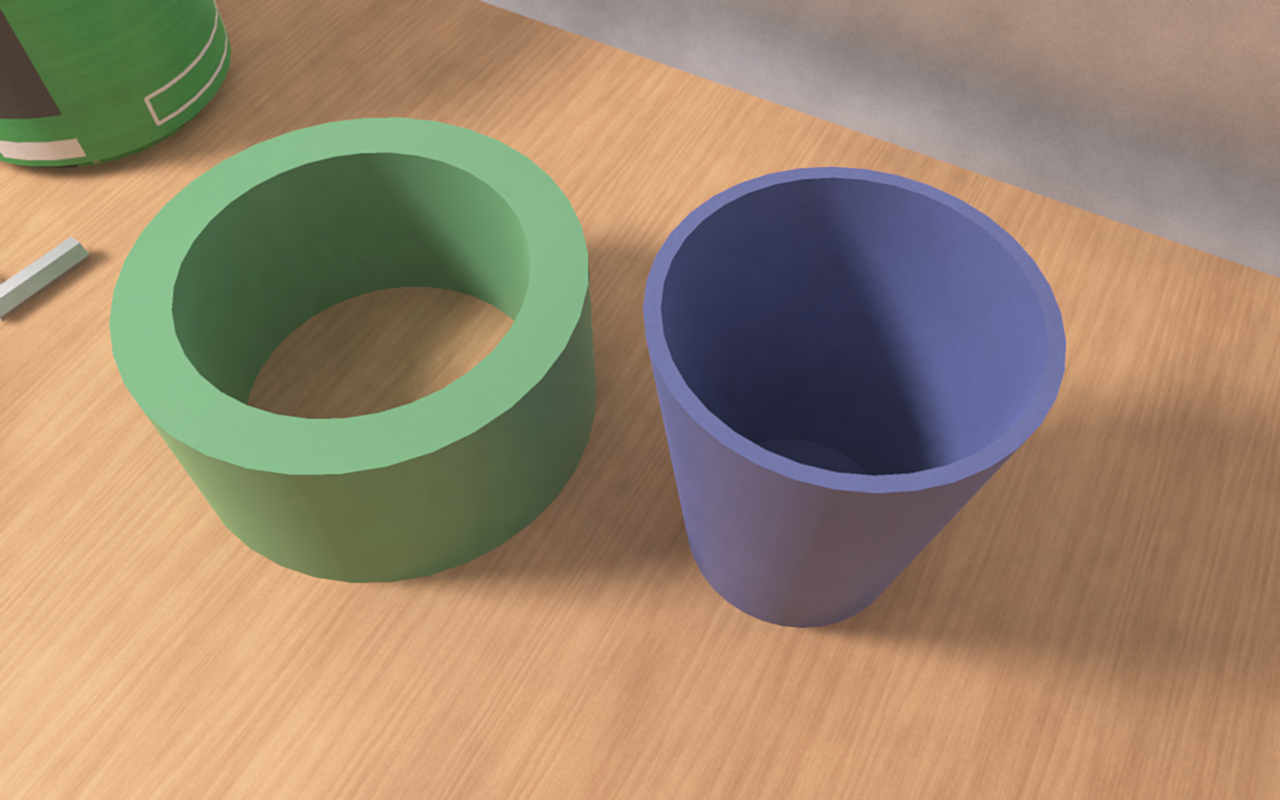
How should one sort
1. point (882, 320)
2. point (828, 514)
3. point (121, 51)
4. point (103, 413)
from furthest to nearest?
point (121, 51) → point (103, 413) → point (882, 320) → point (828, 514)

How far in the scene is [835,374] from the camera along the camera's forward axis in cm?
22.8

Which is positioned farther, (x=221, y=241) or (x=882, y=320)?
(x=221, y=241)

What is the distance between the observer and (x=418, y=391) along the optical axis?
0.850ft

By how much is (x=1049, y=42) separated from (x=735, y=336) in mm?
158

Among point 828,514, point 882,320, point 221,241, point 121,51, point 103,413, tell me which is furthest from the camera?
point 121,51

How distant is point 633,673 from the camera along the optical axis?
217mm

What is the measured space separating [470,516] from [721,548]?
5.6 centimetres

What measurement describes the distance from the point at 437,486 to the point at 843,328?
0.09 m

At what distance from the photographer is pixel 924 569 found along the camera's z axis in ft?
0.76

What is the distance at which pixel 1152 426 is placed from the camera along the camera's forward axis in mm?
253

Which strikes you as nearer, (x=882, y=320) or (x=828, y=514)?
(x=828, y=514)

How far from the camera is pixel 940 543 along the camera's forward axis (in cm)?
23.5

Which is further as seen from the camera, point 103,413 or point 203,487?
point 103,413

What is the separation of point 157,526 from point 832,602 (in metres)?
0.16

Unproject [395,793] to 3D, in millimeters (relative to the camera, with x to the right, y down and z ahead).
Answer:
(-49, 79, 203)

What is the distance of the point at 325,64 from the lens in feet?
1.10

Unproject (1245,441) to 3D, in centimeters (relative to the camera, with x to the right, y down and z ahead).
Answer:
(15.0, 1.0, 25.1)

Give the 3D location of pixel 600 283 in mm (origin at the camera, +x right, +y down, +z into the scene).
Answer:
(-11, -32, 280)

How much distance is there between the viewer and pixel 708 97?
32.5 cm

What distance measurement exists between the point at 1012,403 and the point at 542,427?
0.308ft

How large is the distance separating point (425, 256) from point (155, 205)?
0.09m

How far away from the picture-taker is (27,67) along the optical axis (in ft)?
0.89
